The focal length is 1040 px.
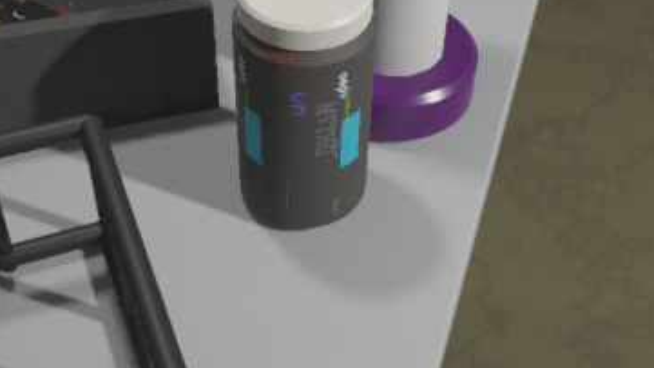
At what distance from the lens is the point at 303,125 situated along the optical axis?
496mm

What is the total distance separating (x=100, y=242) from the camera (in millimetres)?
539

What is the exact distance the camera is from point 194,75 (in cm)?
59.7

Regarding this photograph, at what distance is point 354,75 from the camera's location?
48.4 cm

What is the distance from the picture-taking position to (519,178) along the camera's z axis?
6.031 ft

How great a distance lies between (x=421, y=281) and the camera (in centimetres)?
53.5

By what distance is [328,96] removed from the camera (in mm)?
485
